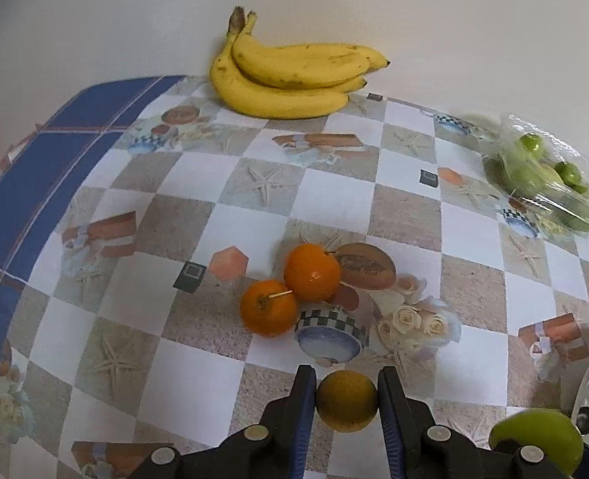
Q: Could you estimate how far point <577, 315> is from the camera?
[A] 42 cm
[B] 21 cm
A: B
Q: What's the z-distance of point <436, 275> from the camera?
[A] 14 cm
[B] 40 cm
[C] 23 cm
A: C
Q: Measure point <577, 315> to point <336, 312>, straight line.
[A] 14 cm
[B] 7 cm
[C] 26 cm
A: C
